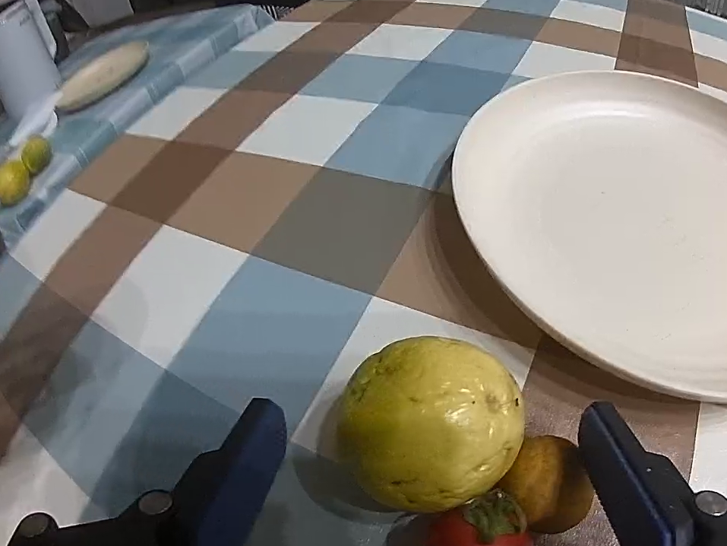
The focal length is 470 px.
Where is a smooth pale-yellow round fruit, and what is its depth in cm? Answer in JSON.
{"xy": [431, 411], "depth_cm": 10.2}
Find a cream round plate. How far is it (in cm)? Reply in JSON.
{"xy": [102, 75], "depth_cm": 58.6}
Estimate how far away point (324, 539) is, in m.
0.126
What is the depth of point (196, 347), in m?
0.171
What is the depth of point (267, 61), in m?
0.335
